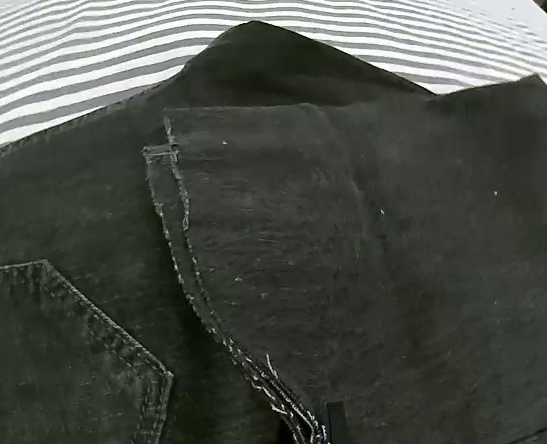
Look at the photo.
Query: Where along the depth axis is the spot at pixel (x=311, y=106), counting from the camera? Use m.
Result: That's 0.192 meters.
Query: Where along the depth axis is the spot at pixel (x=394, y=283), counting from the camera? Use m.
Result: That's 0.146 meters.
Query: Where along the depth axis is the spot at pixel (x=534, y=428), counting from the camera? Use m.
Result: That's 0.125 meters.
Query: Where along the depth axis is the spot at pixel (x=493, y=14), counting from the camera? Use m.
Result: That's 0.418 meters.
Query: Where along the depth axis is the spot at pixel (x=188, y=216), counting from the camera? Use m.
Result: That's 0.142 meters.
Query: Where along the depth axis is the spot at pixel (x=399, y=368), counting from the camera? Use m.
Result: That's 0.130 meters.
